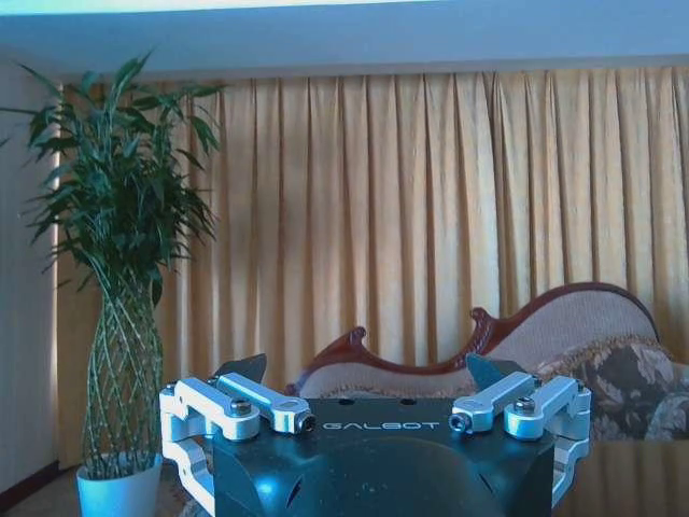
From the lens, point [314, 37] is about 2.0 meters away.
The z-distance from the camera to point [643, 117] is 2.5 meters.
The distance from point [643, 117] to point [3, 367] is 3.8 meters.
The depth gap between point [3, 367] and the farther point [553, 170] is 0.4 meters.
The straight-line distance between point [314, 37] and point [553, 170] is 1.6 meters.
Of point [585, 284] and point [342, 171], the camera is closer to point [585, 284].
